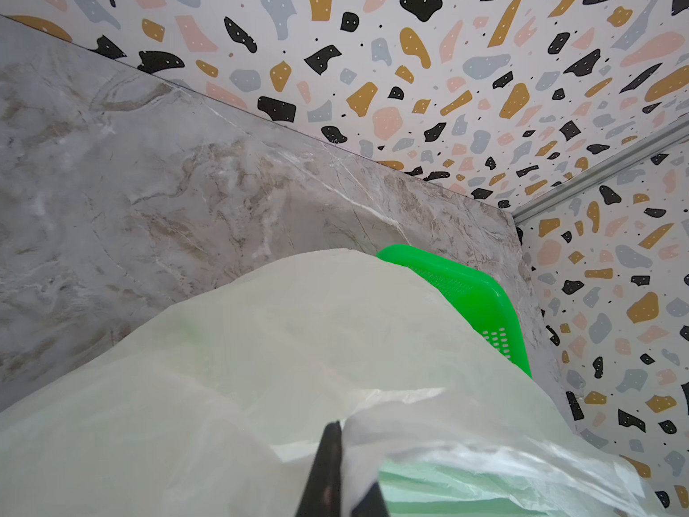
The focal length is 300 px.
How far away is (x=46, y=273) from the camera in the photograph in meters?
0.252

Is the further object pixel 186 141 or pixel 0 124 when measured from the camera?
pixel 186 141

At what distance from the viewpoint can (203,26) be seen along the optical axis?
0.355 metres

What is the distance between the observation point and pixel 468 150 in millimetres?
586

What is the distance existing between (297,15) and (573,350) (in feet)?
2.654

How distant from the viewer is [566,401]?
607 millimetres

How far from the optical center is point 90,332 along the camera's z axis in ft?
0.828

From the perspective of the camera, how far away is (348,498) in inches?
2.55

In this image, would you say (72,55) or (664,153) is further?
(664,153)

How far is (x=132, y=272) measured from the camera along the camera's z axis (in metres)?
0.285

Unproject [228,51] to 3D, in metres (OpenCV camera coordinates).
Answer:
(-0.144, -0.237, 0.382)

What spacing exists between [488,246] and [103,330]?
66.1 cm

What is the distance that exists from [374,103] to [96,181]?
37.0 cm

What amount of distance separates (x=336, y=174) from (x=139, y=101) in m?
0.260

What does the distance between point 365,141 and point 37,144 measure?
0.418 meters

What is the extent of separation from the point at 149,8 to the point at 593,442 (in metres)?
1.020

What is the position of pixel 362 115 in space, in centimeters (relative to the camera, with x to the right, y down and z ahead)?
(2.9, -21.2, 48.9)

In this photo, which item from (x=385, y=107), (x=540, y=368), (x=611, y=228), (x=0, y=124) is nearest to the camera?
(x=0, y=124)

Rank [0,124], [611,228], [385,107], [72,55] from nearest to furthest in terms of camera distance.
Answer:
[0,124], [72,55], [385,107], [611,228]

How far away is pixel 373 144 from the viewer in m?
0.544

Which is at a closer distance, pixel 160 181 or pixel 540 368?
pixel 160 181

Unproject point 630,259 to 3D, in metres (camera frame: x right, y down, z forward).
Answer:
(0.597, 0.004, 0.620)

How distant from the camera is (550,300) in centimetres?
73.0
